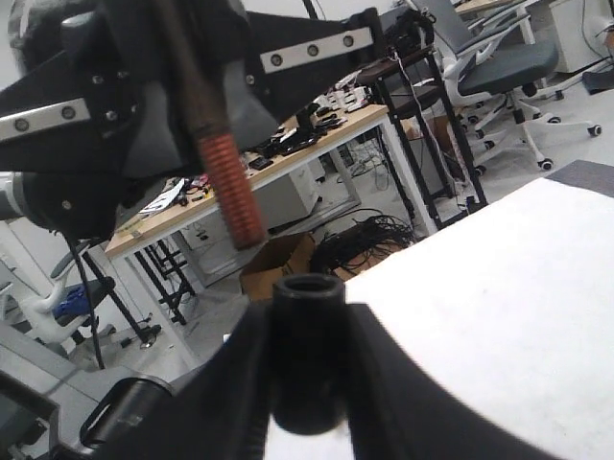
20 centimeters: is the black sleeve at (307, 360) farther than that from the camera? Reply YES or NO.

NO

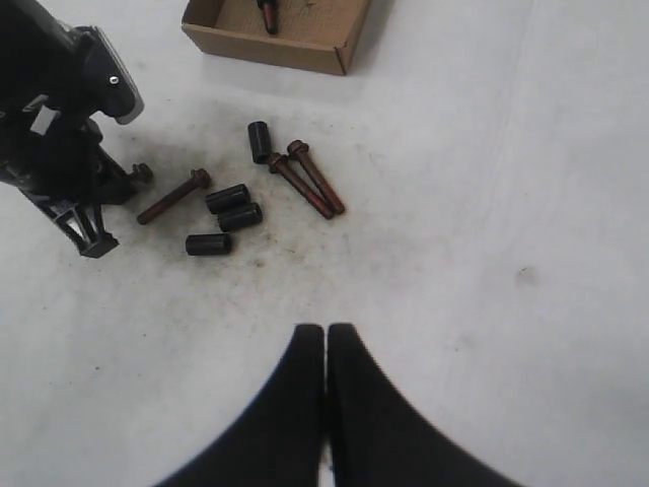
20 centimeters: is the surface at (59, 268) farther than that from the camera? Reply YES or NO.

YES

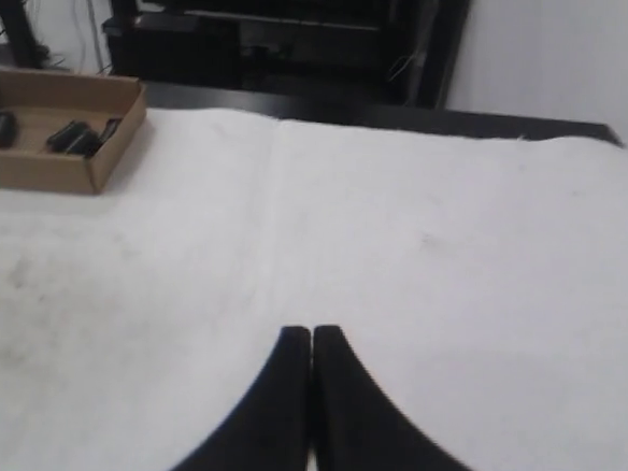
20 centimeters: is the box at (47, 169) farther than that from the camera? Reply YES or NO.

YES

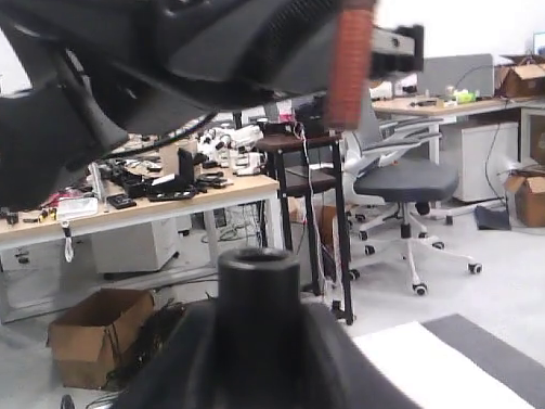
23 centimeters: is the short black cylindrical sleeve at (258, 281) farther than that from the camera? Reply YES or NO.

NO

